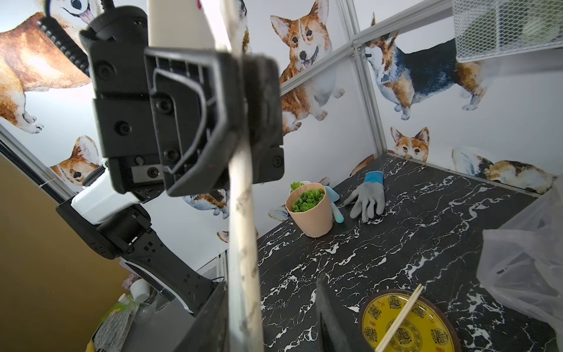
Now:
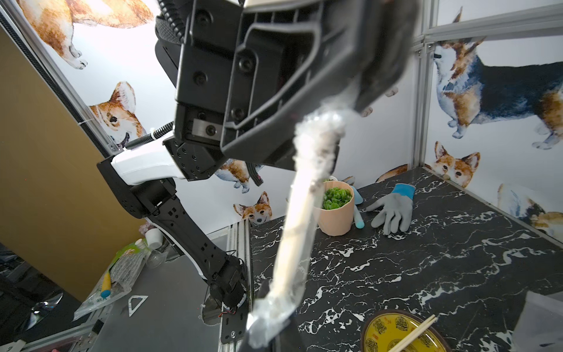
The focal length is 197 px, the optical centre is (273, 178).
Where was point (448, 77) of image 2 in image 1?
[382, 70]
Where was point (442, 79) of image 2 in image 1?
[378, 73]
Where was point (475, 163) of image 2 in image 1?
[426, 137]
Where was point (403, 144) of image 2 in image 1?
[364, 136]
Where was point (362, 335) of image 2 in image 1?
[360, 326]
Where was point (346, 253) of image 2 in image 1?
[332, 250]
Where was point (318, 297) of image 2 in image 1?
[312, 301]
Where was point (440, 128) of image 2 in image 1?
[390, 114]
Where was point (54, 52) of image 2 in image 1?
[8, 122]
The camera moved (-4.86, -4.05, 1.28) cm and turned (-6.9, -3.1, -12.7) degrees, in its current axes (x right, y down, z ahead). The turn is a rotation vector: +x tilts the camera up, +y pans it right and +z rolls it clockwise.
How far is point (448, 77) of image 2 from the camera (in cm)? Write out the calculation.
Same point in image 1: (382, 70)
Lens distortion: small, but non-square pixels can throw off triangulation
Depth ≈ 58.7 cm
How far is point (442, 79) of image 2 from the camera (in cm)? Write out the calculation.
Same point in image 1: (378, 73)
Lens distortion: small, but non-square pixels can throw off triangulation
Depth ≈ 60.7 cm
